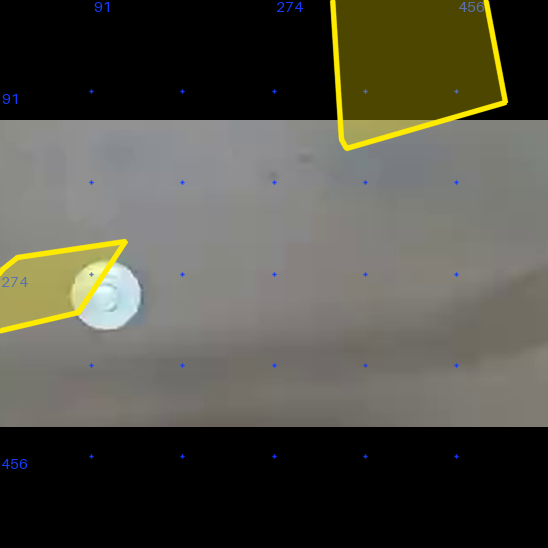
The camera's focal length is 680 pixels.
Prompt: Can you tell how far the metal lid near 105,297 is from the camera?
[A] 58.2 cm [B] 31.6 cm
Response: [A]

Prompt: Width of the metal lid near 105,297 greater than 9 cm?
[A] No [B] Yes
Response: [A]

